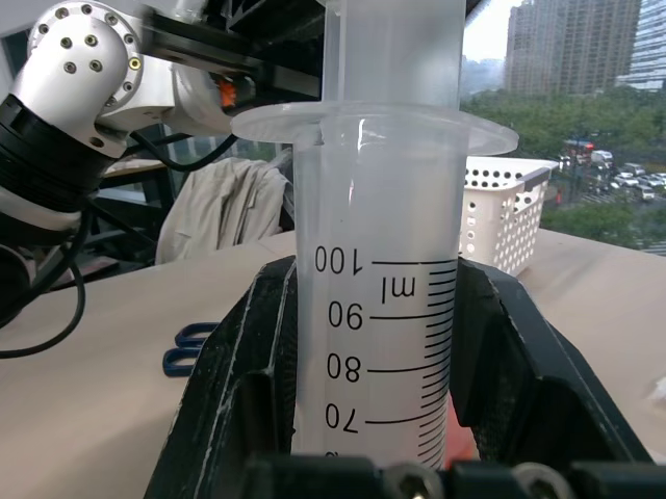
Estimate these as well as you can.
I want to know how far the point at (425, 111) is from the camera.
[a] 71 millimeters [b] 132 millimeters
a
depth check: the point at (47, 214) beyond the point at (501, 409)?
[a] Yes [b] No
a
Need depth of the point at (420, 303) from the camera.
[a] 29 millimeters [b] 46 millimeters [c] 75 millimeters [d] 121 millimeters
c
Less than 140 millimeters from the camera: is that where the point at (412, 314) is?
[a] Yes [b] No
a
